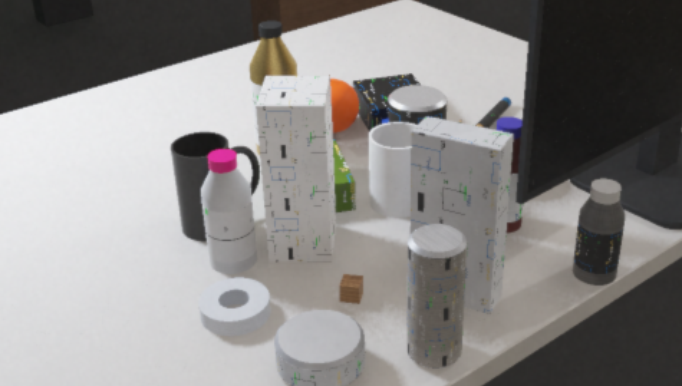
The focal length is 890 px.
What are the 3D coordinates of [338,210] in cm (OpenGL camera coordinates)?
(-0.3, -2.1, -108.7)

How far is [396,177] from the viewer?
3.432 feet

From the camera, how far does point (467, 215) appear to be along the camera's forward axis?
0.87m

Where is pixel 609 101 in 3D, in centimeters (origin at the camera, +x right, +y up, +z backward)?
(29.5, 10.1, -96.8)

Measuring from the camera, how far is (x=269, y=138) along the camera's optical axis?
3.028 feet

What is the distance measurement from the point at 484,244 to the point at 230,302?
0.893ft

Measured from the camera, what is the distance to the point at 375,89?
4.249 feet

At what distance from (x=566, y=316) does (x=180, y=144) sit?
472mm

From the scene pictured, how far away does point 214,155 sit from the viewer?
3.090 ft

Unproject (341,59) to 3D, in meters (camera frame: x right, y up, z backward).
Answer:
(0.000, 0.226, -1.508)

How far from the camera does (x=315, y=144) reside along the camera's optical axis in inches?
36.35

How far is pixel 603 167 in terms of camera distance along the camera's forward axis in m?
1.15

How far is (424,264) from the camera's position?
0.78m

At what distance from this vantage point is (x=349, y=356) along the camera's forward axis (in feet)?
2.67

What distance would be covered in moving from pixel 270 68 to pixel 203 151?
0.528 ft

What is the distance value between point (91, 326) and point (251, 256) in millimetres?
184

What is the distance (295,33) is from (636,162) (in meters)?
0.71
